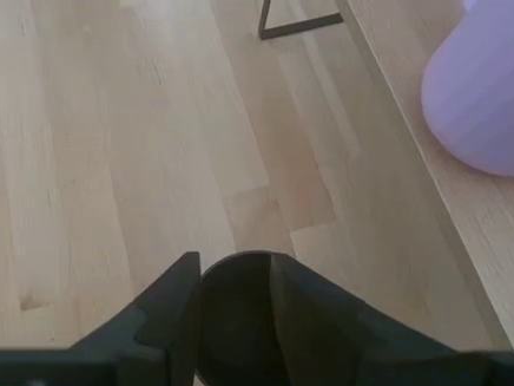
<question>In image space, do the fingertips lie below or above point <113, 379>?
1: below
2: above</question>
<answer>2</answer>
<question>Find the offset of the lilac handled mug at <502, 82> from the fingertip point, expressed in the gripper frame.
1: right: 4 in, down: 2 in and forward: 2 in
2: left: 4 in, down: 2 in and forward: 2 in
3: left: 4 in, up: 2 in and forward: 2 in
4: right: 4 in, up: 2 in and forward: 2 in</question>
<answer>4</answer>
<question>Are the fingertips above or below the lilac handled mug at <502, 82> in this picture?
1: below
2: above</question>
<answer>1</answer>
